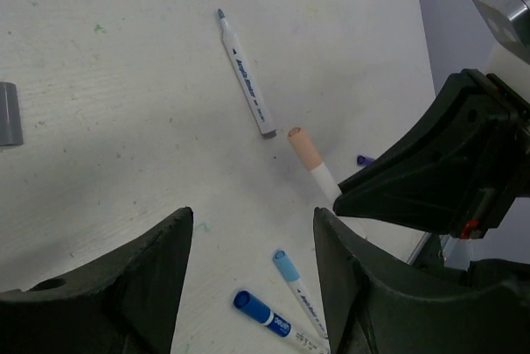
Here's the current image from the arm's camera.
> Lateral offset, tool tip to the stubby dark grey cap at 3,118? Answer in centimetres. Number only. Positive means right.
-12.0
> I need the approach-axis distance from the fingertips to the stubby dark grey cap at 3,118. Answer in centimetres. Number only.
4.0
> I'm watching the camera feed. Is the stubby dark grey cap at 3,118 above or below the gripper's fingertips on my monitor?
above
